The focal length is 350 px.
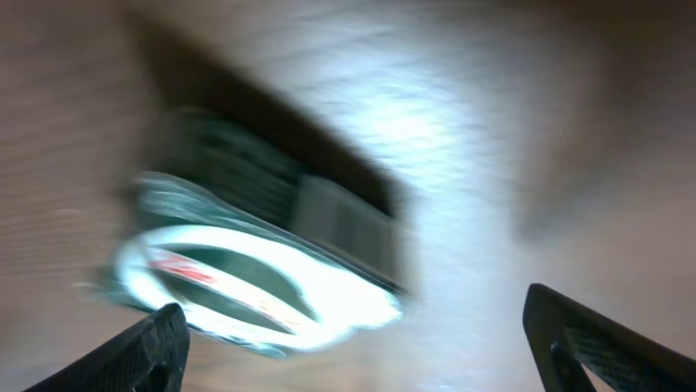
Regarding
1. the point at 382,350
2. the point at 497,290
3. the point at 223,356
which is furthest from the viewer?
the point at 223,356

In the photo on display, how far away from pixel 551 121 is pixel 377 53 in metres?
0.040

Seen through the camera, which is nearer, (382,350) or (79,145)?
(79,145)

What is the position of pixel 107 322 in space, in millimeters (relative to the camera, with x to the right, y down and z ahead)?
(-120, 64, 176)

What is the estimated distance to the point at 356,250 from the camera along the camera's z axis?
0.277 ft

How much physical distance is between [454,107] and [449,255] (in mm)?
54

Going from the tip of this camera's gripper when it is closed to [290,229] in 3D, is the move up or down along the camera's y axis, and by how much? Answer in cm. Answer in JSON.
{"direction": "up", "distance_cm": 2.7}

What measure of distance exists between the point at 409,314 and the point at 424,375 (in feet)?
0.239

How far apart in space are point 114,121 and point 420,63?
72 millimetres

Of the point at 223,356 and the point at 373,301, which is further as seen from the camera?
the point at 223,356

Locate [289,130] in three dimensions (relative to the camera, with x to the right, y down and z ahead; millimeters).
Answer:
(-13, -15, 81)

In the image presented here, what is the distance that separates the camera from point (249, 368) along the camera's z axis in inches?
8.18

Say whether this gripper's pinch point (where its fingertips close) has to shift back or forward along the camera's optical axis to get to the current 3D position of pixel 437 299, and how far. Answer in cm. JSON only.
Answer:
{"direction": "forward", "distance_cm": 3.6}

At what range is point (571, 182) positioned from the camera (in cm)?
8.5

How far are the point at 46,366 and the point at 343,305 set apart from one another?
0.896 feet

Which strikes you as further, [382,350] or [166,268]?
[382,350]

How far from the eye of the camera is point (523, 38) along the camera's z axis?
2.46 inches

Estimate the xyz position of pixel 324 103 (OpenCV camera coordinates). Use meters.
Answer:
(-0.004, -0.019, 0.076)

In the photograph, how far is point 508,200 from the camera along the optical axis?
9.2 cm

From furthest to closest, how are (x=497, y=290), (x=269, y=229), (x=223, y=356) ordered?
1. (x=223, y=356)
2. (x=497, y=290)
3. (x=269, y=229)

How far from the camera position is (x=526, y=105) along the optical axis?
0.072 m

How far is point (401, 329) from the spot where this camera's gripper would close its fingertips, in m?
0.066

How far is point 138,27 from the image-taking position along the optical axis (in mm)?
67

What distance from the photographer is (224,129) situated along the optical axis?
79mm

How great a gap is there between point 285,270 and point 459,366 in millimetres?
137

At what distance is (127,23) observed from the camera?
0.066 meters

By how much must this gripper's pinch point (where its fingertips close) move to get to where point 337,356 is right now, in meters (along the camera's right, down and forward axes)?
(-0.004, 0.049, 0.087)
